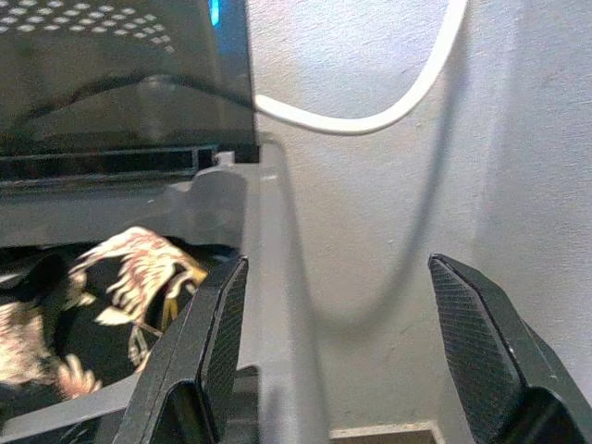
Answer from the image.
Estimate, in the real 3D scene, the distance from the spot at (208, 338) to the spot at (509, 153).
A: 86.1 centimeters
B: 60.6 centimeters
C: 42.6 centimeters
B

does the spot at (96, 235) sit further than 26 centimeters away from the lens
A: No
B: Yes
B

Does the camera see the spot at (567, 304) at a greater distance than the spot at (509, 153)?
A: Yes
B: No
B

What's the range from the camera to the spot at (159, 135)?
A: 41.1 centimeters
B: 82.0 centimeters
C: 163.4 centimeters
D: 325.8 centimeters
A

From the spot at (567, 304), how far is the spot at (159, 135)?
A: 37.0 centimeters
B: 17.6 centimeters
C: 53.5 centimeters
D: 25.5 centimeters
C

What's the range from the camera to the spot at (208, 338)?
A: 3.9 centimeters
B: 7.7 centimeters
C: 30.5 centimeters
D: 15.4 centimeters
B

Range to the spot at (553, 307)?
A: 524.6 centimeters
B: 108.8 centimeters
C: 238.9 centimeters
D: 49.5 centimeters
D

